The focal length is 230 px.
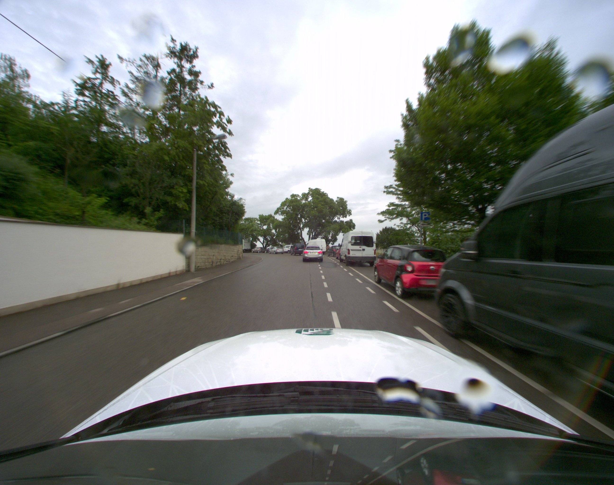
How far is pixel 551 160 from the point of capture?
2600mm

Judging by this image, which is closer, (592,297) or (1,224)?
(592,297)

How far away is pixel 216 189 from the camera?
1525 centimetres

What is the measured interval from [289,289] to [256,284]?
204 cm

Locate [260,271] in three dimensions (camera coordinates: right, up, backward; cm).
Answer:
(-300, -177, -1368)

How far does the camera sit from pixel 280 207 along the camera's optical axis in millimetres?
51996

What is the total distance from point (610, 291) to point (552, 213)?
93cm

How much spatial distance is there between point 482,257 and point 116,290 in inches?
436

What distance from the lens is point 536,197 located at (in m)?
2.66

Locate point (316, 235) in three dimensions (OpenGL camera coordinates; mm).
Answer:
(1235, 1341, -53738)

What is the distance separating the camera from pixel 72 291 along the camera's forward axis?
720 cm

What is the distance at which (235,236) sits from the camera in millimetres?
23215

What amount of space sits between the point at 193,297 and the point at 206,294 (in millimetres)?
434

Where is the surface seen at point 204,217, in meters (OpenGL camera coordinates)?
(-9.10, 2.04, -19.63)

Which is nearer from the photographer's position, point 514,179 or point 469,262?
point 514,179

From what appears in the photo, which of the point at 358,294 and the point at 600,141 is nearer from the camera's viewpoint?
the point at 600,141

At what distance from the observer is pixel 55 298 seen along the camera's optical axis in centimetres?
672

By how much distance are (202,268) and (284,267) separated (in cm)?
567

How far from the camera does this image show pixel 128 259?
374 inches

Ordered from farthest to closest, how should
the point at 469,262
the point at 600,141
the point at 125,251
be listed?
the point at 125,251
the point at 469,262
the point at 600,141

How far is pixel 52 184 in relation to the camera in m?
10.6

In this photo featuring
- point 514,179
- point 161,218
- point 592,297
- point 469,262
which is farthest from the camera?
point 161,218

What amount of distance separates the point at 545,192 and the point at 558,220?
1.12ft
